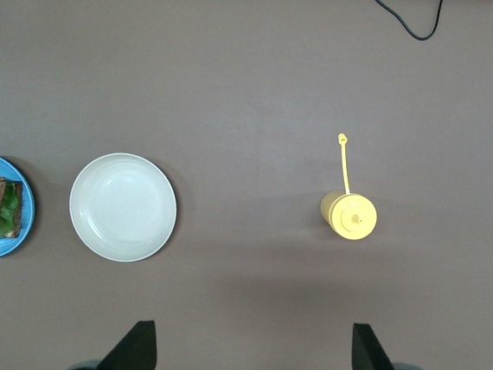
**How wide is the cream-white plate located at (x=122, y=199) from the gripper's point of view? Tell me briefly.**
Just about 19.6 centimeters.

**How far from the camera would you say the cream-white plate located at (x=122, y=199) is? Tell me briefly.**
Somewhere near 62.2 centimeters.

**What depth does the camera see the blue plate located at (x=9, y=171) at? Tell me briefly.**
About 61.5 centimeters.

